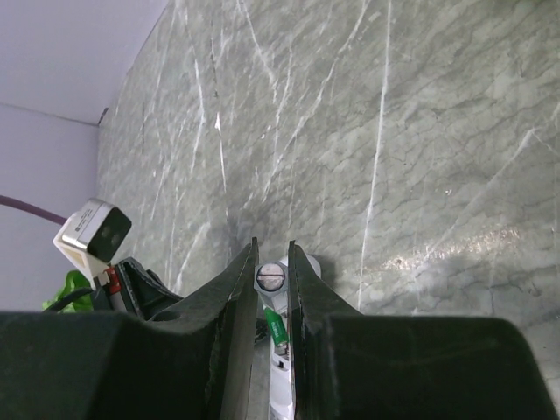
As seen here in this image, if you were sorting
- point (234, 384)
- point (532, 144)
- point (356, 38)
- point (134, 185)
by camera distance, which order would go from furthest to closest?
point (134, 185), point (356, 38), point (532, 144), point (234, 384)

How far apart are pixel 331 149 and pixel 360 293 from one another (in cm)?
10.3

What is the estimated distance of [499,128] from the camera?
16.8cm

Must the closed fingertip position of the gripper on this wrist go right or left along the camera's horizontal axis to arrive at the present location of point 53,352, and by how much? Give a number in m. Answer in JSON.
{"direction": "left", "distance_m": 0.017}

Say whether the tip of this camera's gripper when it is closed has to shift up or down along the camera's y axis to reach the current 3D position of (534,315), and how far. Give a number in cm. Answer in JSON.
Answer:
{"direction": "down", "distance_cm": 2.9}

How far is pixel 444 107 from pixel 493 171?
47mm

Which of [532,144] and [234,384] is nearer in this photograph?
[234,384]

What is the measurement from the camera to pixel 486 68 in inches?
6.94

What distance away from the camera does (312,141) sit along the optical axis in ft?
0.871

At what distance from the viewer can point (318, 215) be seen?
25.2 centimetres

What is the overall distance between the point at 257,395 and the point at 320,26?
302 mm

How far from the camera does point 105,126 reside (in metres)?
0.761

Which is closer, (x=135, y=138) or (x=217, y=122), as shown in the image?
(x=217, y=122)

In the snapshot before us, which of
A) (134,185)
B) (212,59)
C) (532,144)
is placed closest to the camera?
(532,144)

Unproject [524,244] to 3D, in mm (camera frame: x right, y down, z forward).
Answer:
(108, 16, 155)

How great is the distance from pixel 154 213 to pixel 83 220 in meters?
0.230

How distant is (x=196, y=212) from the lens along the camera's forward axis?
0.393 meters

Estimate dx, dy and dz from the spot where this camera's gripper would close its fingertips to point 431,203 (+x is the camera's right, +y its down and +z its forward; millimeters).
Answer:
(86, -21, 41)

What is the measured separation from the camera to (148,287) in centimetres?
25.3

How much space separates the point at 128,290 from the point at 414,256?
193 mm

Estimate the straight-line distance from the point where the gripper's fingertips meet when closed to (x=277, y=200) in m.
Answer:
0.142

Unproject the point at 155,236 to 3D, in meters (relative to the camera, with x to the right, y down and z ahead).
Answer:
(-0.181, 0.039, 0.475)

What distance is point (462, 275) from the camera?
17.3 centimetres

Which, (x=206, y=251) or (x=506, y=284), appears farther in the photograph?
(x=206, y=251)

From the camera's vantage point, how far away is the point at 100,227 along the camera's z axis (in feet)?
0.856

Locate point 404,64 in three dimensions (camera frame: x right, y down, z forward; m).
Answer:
(0.074, -0.090, 0.213)

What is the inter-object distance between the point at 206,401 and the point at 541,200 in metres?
0.161
